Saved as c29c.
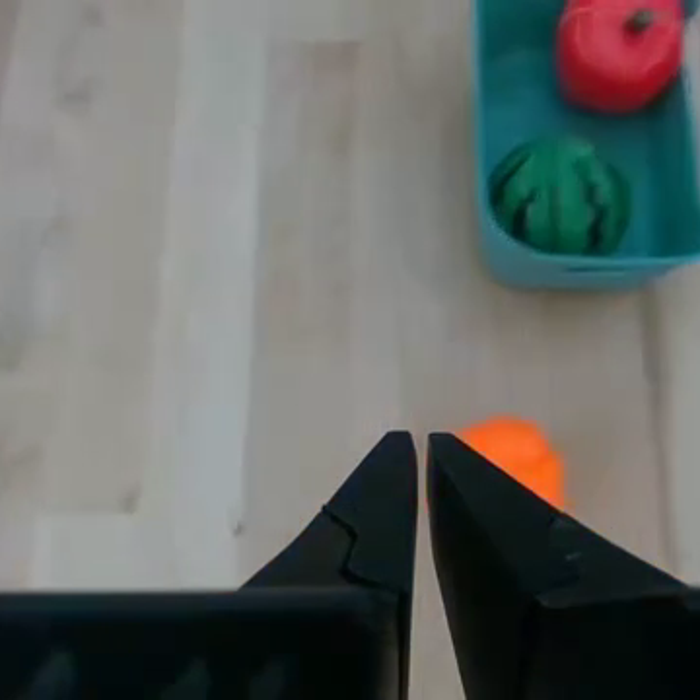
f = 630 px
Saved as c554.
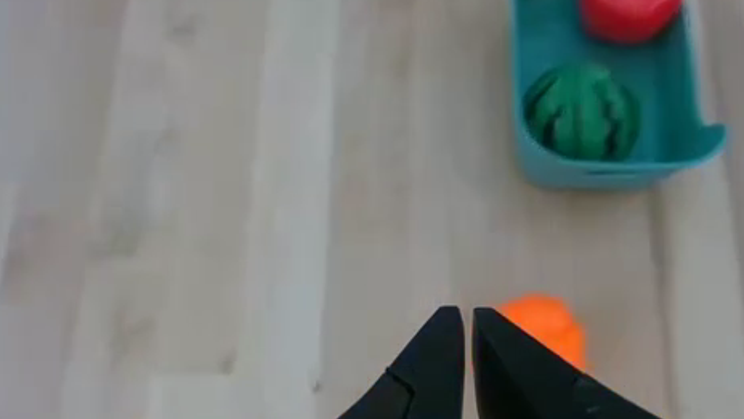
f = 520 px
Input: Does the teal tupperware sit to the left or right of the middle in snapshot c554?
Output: right
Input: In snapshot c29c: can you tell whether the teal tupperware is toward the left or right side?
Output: right
